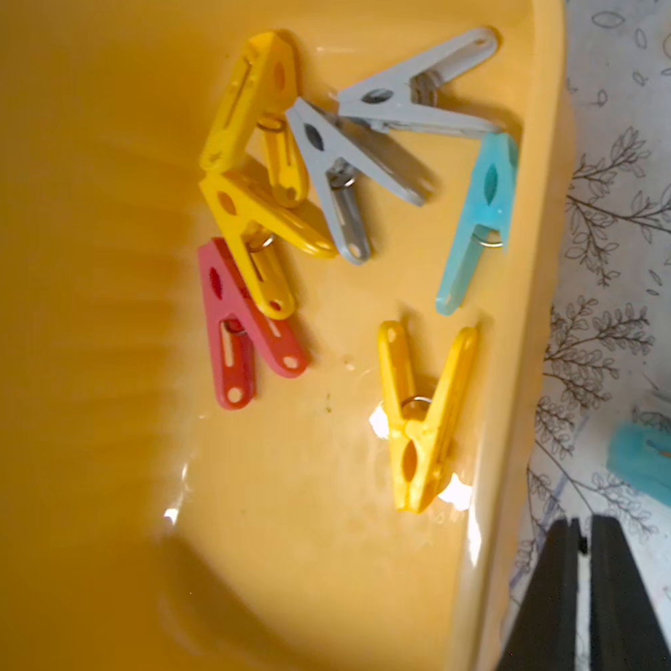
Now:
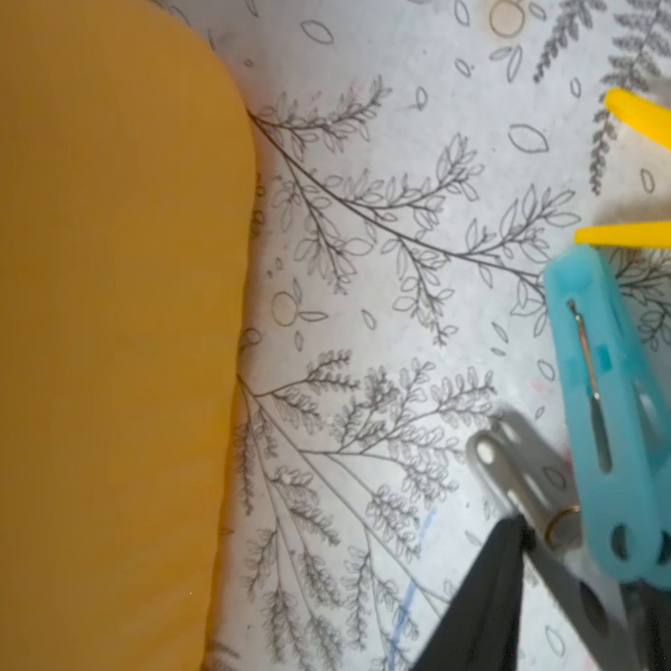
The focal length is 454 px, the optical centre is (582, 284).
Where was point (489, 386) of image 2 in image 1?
[642, 319]
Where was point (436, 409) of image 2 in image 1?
[596, 335]
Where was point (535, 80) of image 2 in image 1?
out of view
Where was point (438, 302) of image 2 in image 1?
[604, 252]
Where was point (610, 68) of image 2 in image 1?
out of view
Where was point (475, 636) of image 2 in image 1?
on the gripper
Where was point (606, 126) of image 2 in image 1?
out of view
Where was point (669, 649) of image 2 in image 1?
on the gripper
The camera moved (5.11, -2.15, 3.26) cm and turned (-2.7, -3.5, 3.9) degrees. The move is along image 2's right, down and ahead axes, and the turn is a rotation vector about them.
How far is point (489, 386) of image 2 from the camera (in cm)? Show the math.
Match in image 1: (642, 319)
Lens distortion: small, but non-square pixels can throw off triangulation
Estimated depth ~ 11.0 cm
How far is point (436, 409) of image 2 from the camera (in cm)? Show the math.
Match in image 1: (596, 335)
Lens distortion: small, but non-square pixels can throw off triangulation
Estimated depth ~ 11.4 cm
